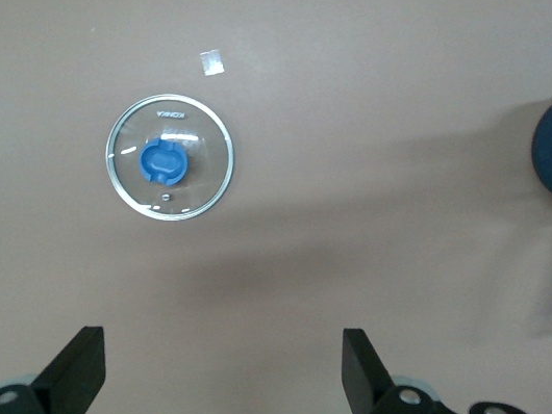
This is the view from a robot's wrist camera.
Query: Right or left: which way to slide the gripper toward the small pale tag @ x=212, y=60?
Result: Left
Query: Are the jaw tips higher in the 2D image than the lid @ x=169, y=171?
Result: Nope
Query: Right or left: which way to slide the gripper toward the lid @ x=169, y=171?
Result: Left
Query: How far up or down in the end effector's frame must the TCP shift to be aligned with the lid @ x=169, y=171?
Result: Up: 0.047 m
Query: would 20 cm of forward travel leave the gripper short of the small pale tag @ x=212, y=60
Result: Yep
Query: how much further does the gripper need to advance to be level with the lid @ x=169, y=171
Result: 0.350 m
